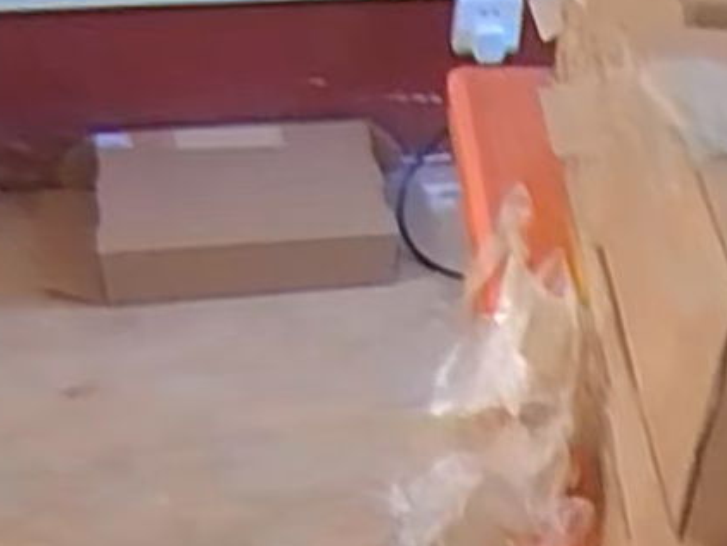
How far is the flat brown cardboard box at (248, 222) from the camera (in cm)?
171.9
